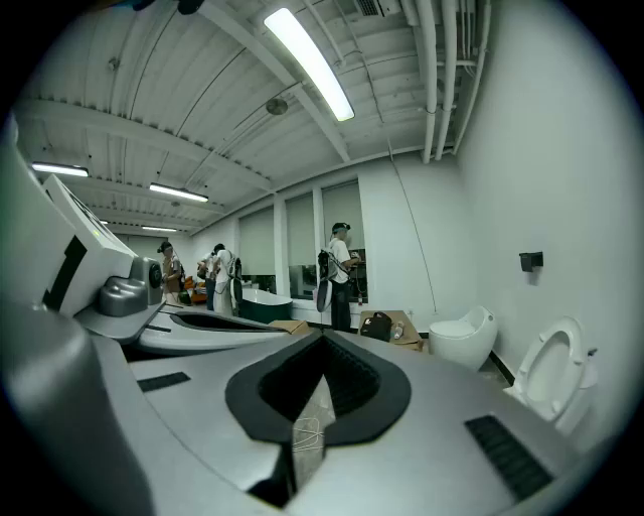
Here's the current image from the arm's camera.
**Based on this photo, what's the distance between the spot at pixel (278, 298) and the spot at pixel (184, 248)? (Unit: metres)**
4.85 m.

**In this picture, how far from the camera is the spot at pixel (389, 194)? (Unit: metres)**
2.11 m.

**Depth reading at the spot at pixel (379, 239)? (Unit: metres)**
2.18 m.

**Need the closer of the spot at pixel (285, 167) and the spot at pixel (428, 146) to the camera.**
The spot at pixel (428, 146).

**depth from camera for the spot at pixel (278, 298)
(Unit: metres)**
2.97 m.

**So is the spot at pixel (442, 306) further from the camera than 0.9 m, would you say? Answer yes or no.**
Yes.

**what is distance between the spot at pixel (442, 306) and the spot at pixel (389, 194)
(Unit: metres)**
1.80 m.

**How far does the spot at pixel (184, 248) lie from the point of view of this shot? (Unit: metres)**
4.63 m.

